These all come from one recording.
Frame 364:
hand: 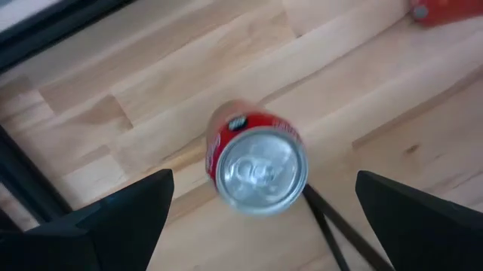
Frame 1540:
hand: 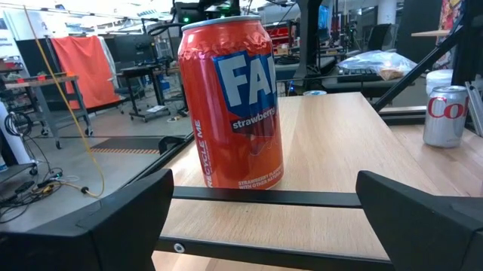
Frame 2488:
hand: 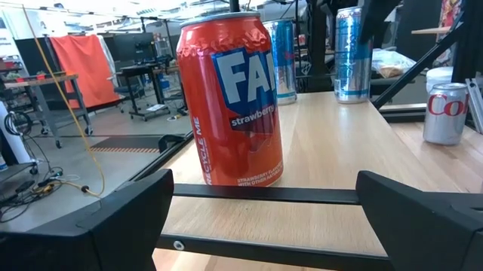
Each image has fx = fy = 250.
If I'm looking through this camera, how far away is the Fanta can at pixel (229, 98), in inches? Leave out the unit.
6.0
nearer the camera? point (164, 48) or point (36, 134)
point (36, 134)
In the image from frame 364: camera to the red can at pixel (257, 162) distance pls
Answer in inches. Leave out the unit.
5.2
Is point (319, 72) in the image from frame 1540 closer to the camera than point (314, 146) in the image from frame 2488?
nope
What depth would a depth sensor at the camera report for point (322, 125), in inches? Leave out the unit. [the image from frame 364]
10.4
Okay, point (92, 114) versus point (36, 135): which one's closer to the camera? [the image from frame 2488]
point (36, 135)
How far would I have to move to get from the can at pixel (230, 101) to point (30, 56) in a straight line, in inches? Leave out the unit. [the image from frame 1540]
183.8
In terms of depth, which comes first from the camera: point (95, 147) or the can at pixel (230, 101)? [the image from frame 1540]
can at pixel (230, 101)
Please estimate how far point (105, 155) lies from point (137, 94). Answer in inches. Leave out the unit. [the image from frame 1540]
101.0
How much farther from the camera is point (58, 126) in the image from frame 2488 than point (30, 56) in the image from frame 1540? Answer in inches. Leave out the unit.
32.2
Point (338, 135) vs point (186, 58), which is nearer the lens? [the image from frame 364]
point (186, 58)
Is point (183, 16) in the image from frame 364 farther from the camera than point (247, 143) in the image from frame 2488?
yep
